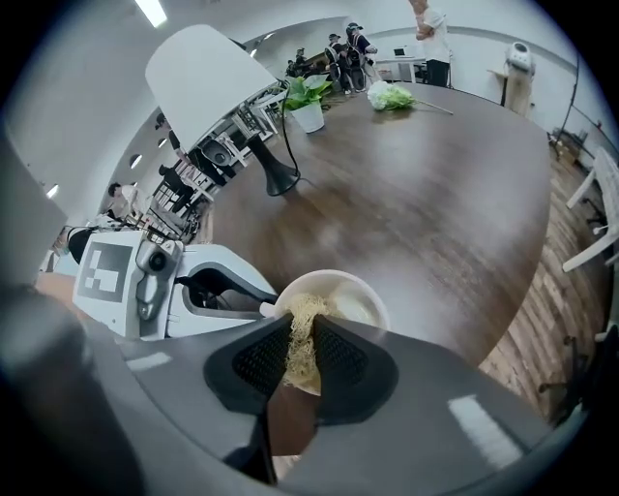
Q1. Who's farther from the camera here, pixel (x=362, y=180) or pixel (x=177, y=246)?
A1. Pixel (x=362, y=180), I'd say.

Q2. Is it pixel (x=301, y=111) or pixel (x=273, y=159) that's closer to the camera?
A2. Closer: pixel (x=273, y=159)

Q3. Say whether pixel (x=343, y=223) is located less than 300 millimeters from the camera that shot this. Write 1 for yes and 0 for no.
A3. 1

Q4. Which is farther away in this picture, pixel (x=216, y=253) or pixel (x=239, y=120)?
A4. My answer is pixel (x=239, y=120).

